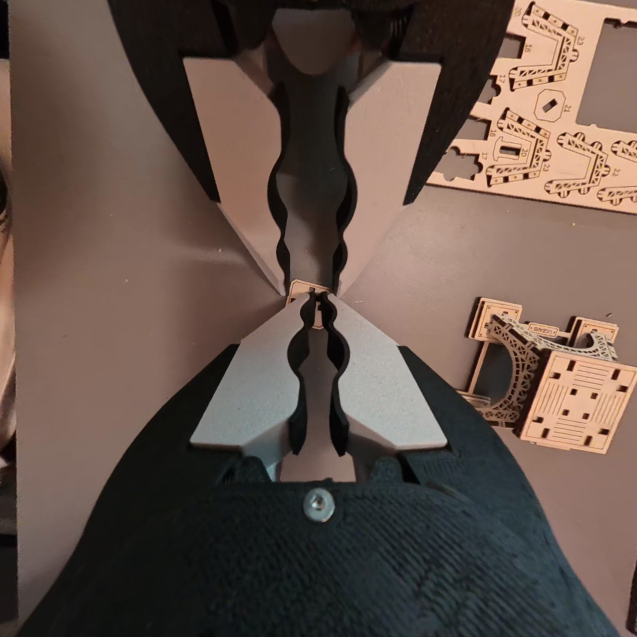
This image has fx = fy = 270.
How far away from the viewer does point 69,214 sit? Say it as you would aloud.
Fifteen centimetres.

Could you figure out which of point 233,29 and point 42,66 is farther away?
Point 42,66.

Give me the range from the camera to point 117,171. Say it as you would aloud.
Fifteen centimetres.

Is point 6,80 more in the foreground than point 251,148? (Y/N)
N.

